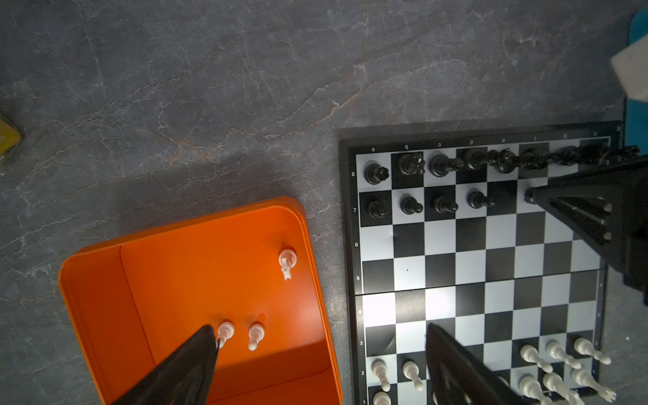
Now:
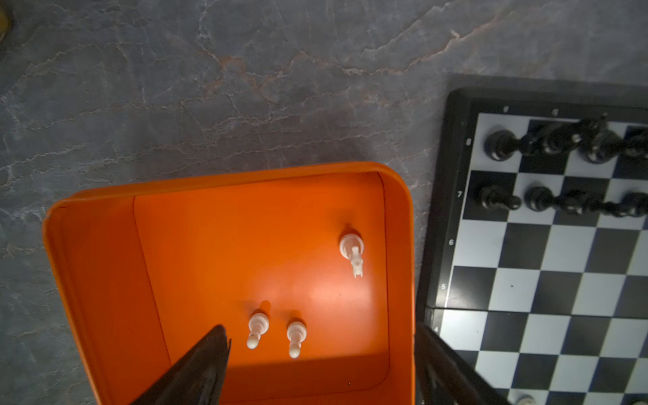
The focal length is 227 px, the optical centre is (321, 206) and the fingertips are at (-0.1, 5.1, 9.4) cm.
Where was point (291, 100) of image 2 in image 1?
[229, 160]
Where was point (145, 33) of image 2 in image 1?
[121, 130]
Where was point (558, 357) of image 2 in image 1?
[455, 319]
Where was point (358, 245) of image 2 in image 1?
[289, 257]
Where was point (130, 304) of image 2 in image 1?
[122, 327]
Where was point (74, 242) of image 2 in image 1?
[79, 284]
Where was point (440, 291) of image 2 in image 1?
[357, 282]
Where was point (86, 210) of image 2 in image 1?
[87, 261]
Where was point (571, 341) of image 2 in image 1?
[460, 305]
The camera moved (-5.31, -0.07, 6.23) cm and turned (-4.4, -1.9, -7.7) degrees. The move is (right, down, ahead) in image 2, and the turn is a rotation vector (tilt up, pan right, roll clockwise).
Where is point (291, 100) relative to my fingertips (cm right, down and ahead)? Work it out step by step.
Same point in image 1: (229, 160)
Lens distortion: small
Corrected for the turn = (229, 160) rotated by (4.4, 1.9, 7.7) degrees = (244, 131)
Shift in x = 244 - 291 = -47 px
Pixels from centre = 244 - 321 = -77 px
Depth = (focal length * move right - pixels from centre * move ahead) / shift = (227 * (-5.31) - (-77) * 6.23) / (-47) = (-1205.37 - (-479.71)) / (-47) = -725.66 / (-47) = 15.4 cm
Right of the camera: about -2.1 cm
Down from the camera: about -6.8 cm
From the fingertips = (right, down, depth) - fingertips = (-2.1, -6.8, 15.4) - (-0.1, 5.1, 9.4) = (-2.0, -11.9, 6.0) cm
Is that point where the fingertips would close? no
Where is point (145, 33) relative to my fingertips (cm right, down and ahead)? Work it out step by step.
Same point in image 1: (121, 130)
Lens distortion: small
Corrected for the turn = (121, 130) rotated by (4.4, 1.9, 7.7) degrees = (141, 86)
Shift in y = 86 - 33 = 53 px
Pixels from centre = 86 - 206 = -120 px
Depth = (focal length * move down - pixels from centre * move ahead) / shift = (227 * (-0.07) - (-120) * 6.23) / 53 = (-15.89 - (-747.6)) / 53 = 731.71 / 53 = 13.8 cm
Right of the camera: about -10.7 cm
Down from the camera: about -9.9 cm
From the fingertips = (right, down, depth) - fingertips = (-10.7, -9.9, 13.8) - (-0.1, 5.1, 9.4) = (-10.6, -15.0, 4.4) cm
Is that point where the fingertips would close? no
